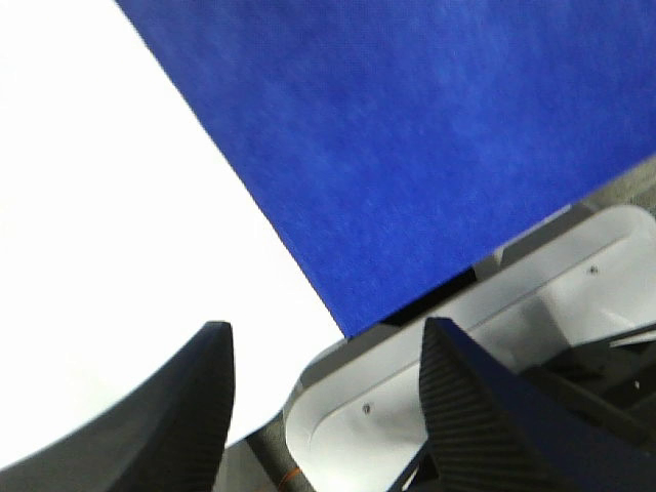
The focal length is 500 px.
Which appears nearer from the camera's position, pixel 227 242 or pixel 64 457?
pixel 64 457

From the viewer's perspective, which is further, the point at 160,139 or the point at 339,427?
the point at 339,427

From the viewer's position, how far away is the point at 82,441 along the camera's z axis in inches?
2.77

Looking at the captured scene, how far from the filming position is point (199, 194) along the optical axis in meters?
0.29

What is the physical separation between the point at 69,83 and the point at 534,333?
49.7cm

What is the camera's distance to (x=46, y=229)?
11.03 inches

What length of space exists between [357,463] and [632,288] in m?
0.36

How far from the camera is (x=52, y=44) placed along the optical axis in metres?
0.25

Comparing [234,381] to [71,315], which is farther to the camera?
[71,315]

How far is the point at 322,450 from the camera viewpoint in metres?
0.56

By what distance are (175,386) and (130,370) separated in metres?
0.25

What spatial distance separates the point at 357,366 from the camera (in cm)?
54.7

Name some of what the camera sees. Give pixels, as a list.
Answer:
- towel [431,132]

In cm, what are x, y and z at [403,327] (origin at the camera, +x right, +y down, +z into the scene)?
(8.4, 11.4, 55.3)

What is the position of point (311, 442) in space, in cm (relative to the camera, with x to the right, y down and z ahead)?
(-1.6, 23.9, 55.6)

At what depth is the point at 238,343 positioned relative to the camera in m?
0.32

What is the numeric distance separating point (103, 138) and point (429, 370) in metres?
0.23

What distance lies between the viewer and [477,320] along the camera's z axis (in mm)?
543
